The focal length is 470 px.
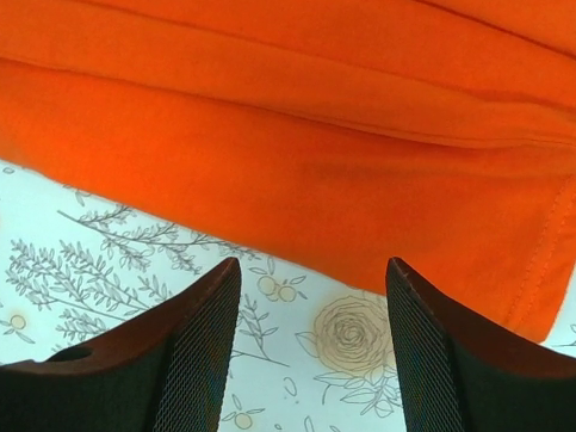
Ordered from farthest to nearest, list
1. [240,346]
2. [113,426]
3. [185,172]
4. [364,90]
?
[240,346] → [185,172] → [364,90] → [113,426]

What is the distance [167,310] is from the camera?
101 mm

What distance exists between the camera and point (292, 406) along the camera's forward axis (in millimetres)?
240

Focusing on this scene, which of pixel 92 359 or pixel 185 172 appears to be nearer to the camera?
pixel 92 359

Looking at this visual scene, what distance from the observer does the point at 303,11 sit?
0.20 metres

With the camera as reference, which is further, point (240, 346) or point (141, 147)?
point (240, 346)

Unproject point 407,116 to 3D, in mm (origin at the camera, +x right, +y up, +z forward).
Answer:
(49, 41, 190)

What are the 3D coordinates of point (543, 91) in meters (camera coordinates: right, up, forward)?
(0.105, 0.051, 0.185)

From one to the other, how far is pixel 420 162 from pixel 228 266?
0.332 ft

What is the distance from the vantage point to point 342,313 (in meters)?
0.23

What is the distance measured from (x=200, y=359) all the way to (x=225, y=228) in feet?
0.39

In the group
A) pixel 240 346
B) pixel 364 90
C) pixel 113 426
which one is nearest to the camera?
pixel 113 426

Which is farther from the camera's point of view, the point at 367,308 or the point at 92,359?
the point at 367,308

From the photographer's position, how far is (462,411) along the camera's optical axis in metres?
0.07

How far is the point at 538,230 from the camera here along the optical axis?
190 mm

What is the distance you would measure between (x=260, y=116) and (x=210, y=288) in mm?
110

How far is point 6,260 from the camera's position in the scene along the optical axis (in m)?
0.25

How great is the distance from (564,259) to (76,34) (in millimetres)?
231

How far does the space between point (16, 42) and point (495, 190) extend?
22.1 centimetres

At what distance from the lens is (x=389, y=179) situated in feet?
0.65

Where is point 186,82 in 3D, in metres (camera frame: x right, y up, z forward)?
(-0.044, 0.058, 0.206)

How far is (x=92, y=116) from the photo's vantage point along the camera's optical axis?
0.707ft

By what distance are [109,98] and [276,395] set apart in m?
0.17
